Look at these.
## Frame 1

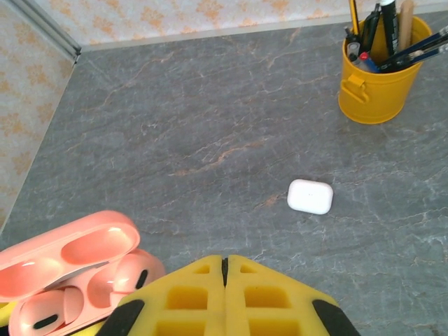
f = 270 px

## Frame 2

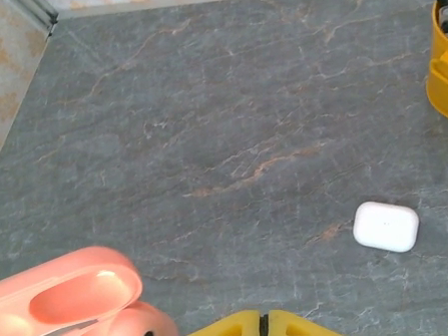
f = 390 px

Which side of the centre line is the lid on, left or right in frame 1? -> left
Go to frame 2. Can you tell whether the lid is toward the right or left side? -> left
